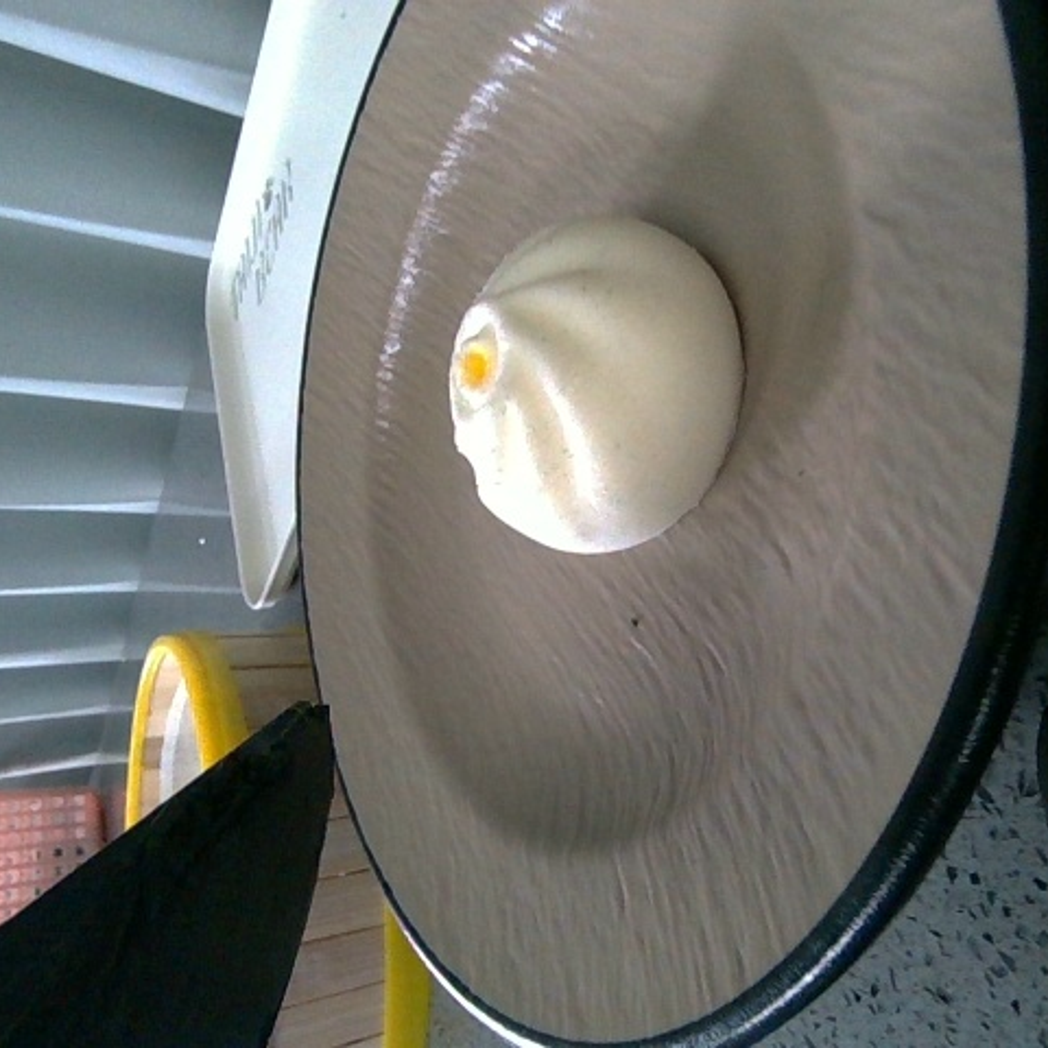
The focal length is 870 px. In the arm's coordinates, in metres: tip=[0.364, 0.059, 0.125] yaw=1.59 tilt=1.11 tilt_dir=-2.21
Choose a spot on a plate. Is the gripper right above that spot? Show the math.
Plate: pixel (811, 658)
Going straight down, the gripper lands at: (782, 717)
Gap right in the picture ≈ 0.003 m
Gap up in the picture ≈ 0.007 m
Picture right, in the arm's axes = (cos(yaw), sin(yaw)) = (cos(1.59), sin(1.59)) = (-0.019, 1.000)
Picture up, in the arm's axes = (-sin(yaw), cos(yaw)) = (-1.000, -0.019)
Move = gap right × picture right + gap up × picture up = 0.003 × (-0.019, 1.000) + 0.007 × (-1.000, -0.019) = (-0.007, 0.003) m
Goal = tip + move = (0.364, 0.059) + (-0.007, 0.003) = (0.357, 0.062) m
Distance to move = √((-0.007)² + 0.003²) = 0.008 m
Lined up (within 0.02 m)? 0.008 < 0.02, so yes
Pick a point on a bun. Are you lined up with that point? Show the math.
Bun: pixel (597, 387)
Going straight down, the gripper lands at: (782, 717)
Gap right in the picture ≈ -0.028 m
Gap up in the picture ≈ 0.046 m
Picture right, in the arm's axes = (cos(yaw), sin(yaw)) = (cos(1.59), sin(1.59)) = (-0.019, 1.000)
Picture up, in the arm's axes = (-sin(yaw), cos(yaw)) = (-1.000, -0.019)
Move = gap right × picture right + gap up × picture up = -0.028 × (-0.019, 1.000) + 0.046 × (-1.000, -0.019) = (-0.045, -0.029) m
Goal = tip + move = (0.364, 0.059) + (-0.045, -0.029) = (0.319, 0.030) m
Distance to move = √((-0.045)² + (-0.029)²) = 0.054 m
Lined up (within 0.02 m)? 0.054 ≥ 0.02, so no
